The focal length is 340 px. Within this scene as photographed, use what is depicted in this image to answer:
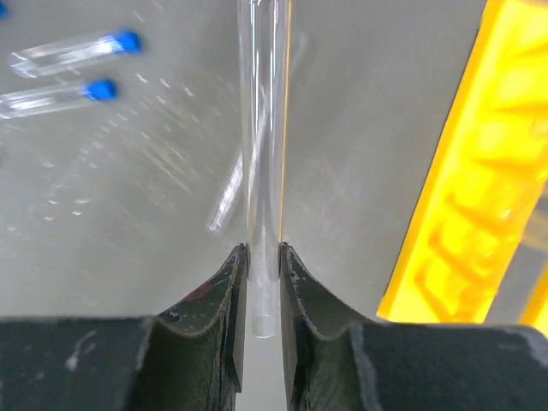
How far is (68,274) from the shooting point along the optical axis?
0.265m

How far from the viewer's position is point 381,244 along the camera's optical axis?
258mm

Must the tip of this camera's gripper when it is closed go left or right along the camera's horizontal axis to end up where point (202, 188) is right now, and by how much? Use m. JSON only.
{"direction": "left", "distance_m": 0.049}

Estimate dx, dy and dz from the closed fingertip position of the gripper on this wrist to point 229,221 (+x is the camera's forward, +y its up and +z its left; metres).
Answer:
(0.104, 0.010, 0.030)

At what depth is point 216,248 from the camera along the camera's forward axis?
259mm

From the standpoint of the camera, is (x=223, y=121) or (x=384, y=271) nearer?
(x=223, y=121)

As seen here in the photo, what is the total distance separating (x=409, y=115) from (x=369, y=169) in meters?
0.046

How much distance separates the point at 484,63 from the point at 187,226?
0.758 ft

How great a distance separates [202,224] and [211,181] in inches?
1.36

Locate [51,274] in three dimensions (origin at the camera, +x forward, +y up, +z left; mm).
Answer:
(265, -53, 177)

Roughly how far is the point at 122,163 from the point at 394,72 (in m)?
0.201

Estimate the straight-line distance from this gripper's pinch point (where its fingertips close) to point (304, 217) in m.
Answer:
0.108

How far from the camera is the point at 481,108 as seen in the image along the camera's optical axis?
21.9cm

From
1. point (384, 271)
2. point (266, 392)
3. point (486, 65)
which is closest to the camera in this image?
point (486, 65)

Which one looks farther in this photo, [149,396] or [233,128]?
[233,128]

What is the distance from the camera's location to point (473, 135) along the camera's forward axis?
0.735 ft

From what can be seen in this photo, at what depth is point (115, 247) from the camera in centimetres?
25.9

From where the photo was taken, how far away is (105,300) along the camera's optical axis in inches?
10.68

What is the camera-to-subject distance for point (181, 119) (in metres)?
0.234

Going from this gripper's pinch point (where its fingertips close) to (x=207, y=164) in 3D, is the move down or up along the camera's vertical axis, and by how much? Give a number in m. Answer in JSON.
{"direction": "up", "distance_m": 0.052}

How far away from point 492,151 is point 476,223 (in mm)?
50

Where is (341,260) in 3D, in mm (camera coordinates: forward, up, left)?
(261, -41, -52)

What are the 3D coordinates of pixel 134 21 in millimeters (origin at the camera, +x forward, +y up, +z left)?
(219, 123, 92)

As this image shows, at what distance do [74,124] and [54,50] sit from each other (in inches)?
1.91

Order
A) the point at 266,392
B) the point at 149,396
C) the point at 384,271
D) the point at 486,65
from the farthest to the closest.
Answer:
the point at 266,392, the point at 384,271, the point at 486,65, the point at 149,396

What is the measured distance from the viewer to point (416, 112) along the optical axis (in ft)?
0.764
